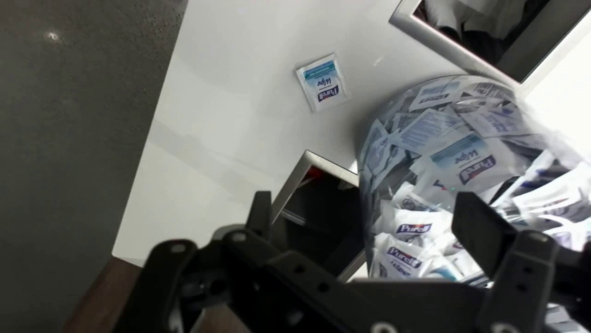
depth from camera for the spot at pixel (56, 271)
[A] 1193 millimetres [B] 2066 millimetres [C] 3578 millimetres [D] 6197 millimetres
B
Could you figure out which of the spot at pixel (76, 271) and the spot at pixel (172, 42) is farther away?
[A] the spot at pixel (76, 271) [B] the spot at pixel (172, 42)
A
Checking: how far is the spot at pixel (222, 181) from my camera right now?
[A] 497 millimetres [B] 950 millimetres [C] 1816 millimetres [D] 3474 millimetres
A
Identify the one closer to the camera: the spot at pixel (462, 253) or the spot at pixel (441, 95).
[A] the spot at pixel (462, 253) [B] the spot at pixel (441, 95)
A
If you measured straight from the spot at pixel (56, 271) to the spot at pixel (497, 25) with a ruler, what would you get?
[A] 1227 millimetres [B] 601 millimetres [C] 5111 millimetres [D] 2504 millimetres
D
